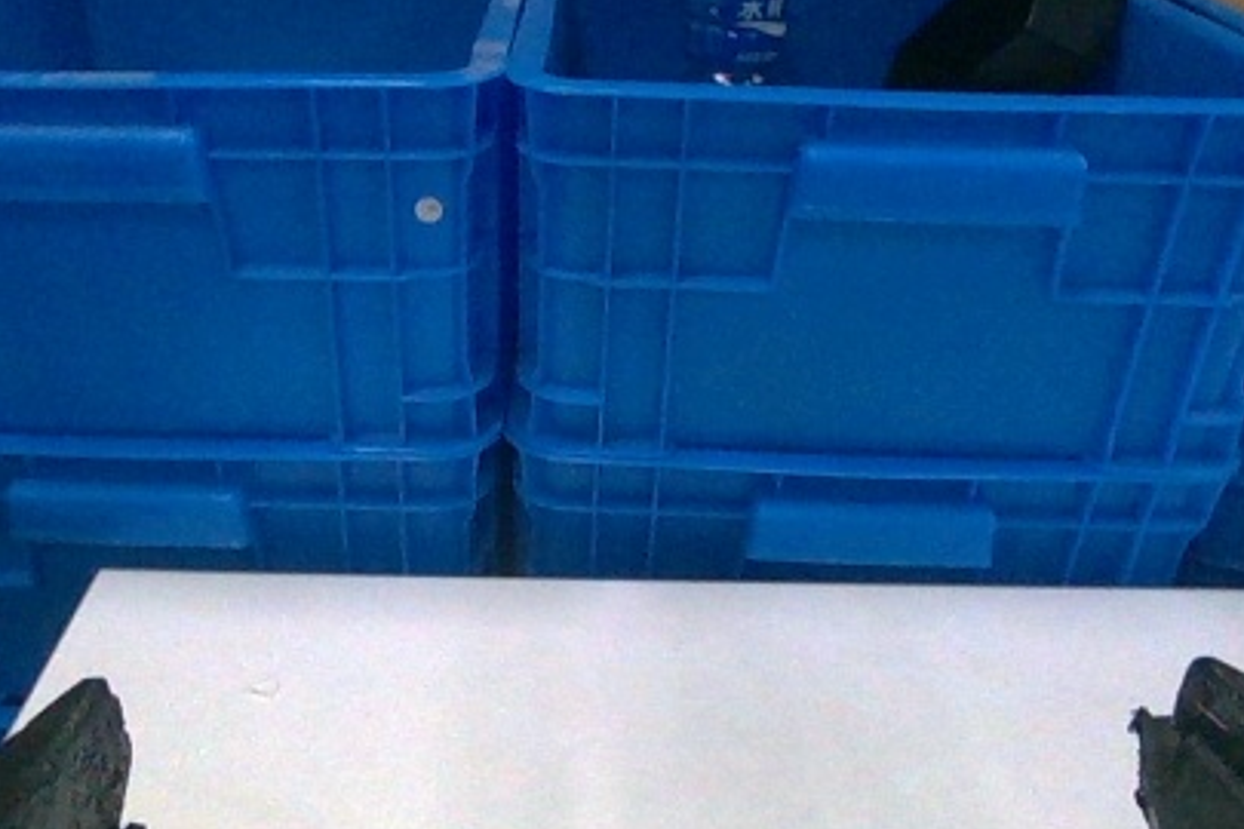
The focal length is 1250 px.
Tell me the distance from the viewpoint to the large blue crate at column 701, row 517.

Roughly 539 mm from the viewpoint.

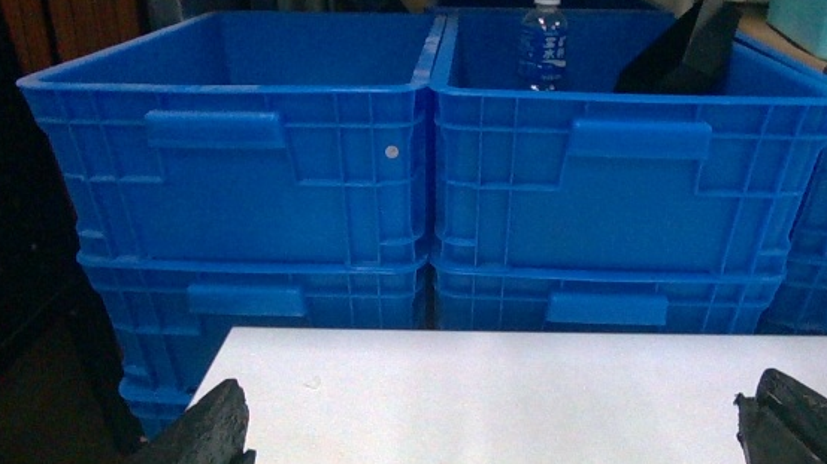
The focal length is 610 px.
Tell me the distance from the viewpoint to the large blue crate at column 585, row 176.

Roughly 477 mm from the viewpoint.

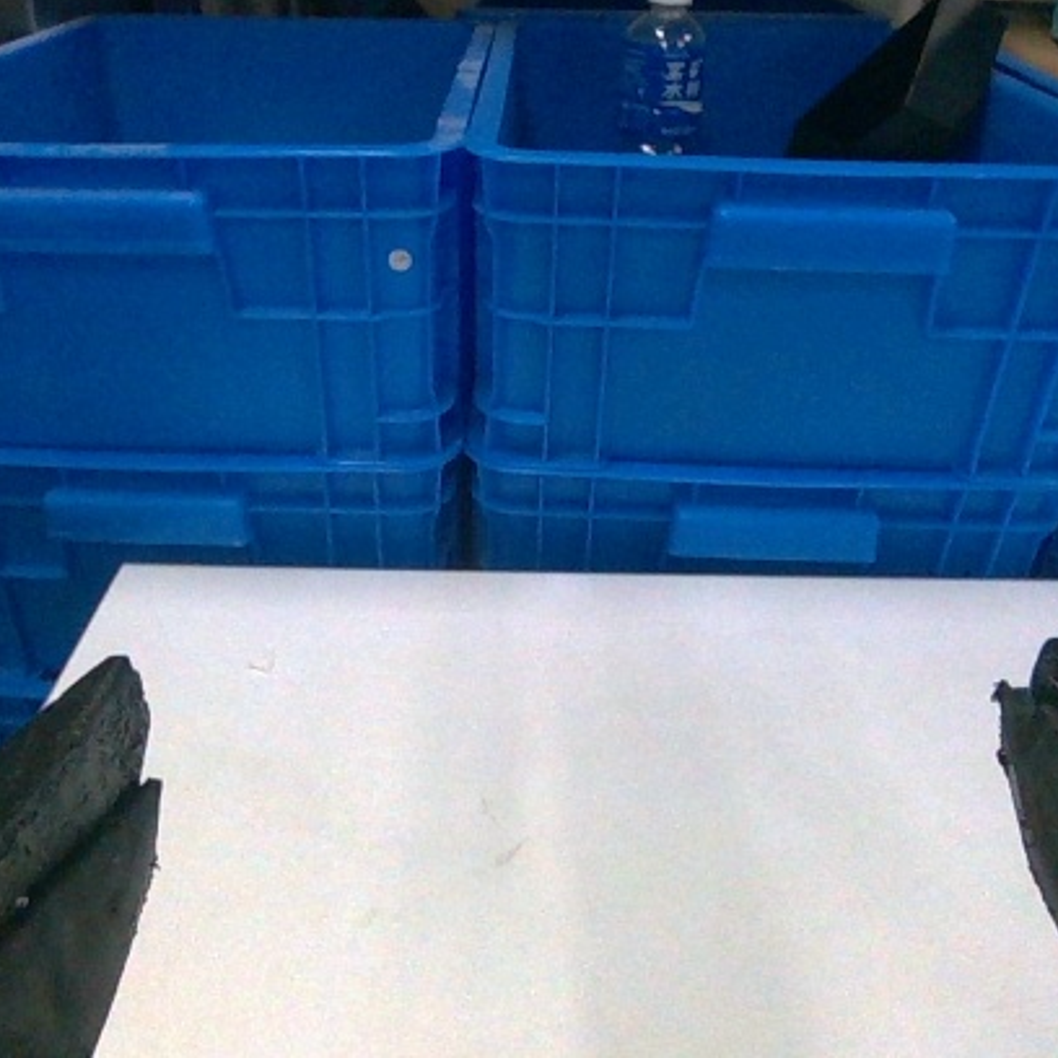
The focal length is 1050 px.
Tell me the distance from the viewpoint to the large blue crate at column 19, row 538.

Roughly 552 mm from the viewpoint.

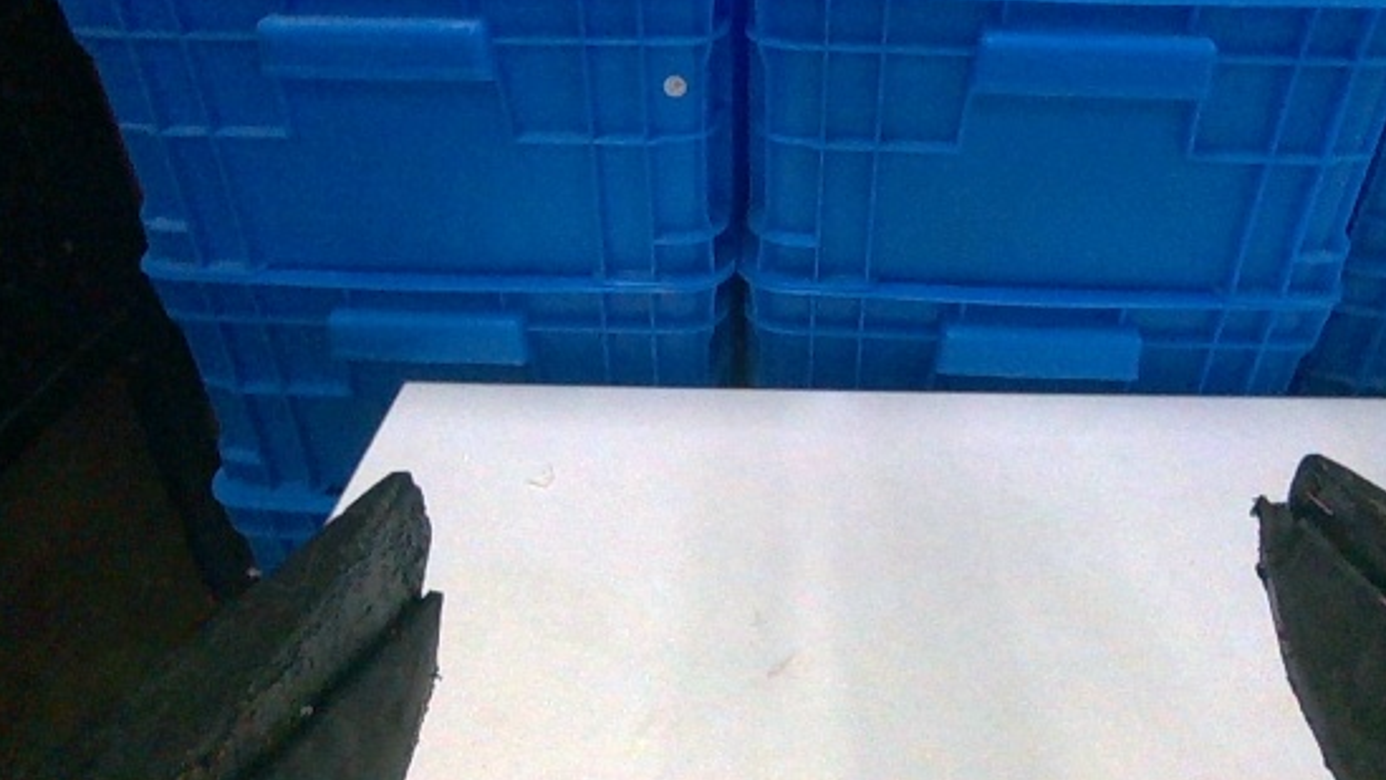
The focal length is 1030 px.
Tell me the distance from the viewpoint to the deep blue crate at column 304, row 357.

Roughly 552 mm from the viewpoint.

